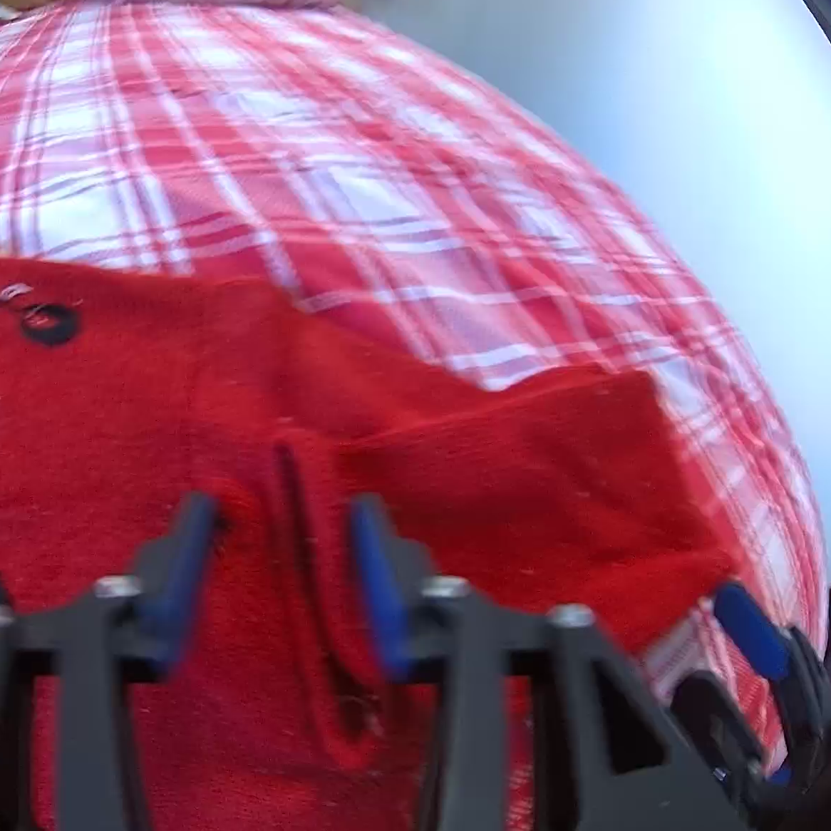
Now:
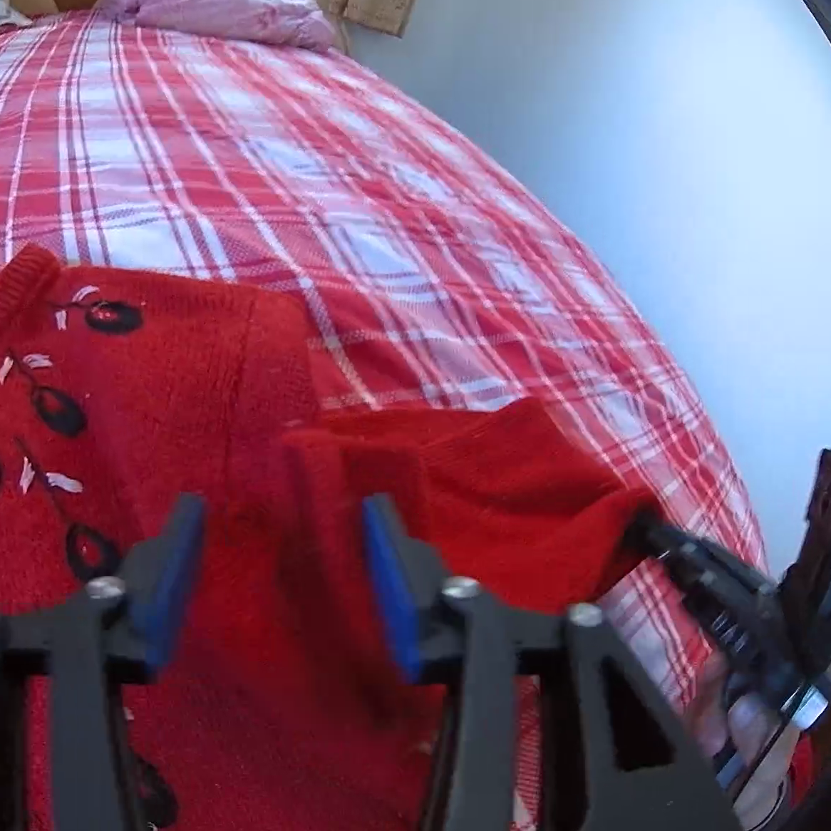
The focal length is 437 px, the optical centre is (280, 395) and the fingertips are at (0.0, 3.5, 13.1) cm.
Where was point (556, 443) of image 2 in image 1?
[600, 424]
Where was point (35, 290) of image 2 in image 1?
out of view
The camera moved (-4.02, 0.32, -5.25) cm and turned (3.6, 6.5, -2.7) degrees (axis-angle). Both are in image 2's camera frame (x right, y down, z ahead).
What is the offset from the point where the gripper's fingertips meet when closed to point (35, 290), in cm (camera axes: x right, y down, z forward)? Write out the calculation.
Match in image 1: out of view, so can't triangulate
Depth ≈ 19.3 cm
Right of the camera ≈ -12.5 cm
Down from the camera ≈ -5.4 cm
From the fingertips = (right, down, depth) - fingertips = (-12.5, -5.4, 19.3) - (0.0, 3.5, 13.1) = (-12.5, -8.9, 6.2) cm
Between the fingers? no
